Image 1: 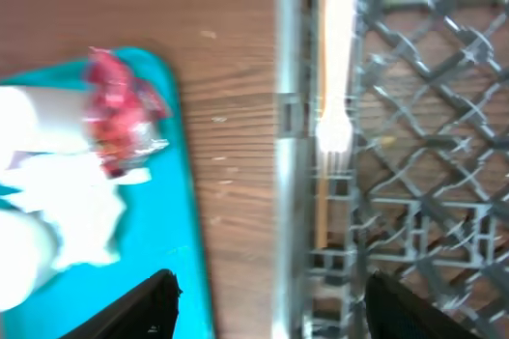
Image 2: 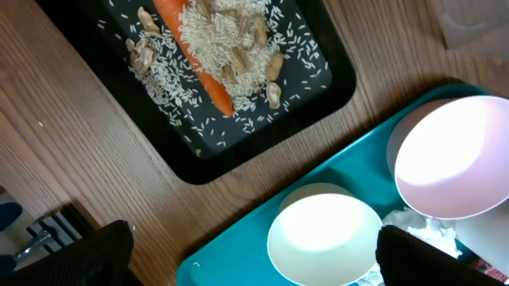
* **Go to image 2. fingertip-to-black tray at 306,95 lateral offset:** right: 2.0 inches
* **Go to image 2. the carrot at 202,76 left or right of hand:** left
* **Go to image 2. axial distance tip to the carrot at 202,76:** 6.5 inches
